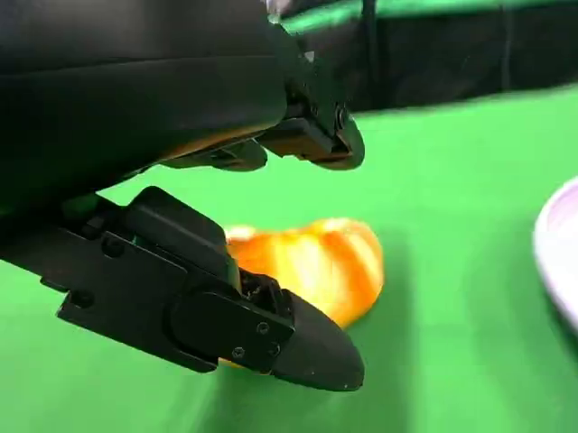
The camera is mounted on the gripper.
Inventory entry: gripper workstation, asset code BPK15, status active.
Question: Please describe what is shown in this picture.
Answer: A black robotic gripper is positioned over a blurred, rounded orange object on a green surface, with the edge of a pale, round dish visible at the right.

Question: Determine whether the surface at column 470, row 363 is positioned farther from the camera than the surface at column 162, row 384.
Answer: No.

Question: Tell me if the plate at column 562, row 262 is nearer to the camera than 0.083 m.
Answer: No.

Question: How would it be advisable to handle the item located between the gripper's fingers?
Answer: Grasp it gently from both sides.

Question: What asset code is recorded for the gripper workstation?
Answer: The recorded asset code is BPK15.

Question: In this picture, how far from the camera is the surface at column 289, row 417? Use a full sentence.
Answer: The surface at column 289, row 417 has a depth from the camera of 0.143 m.

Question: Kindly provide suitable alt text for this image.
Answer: A black gripper reaches towards an orange object on a green surface.

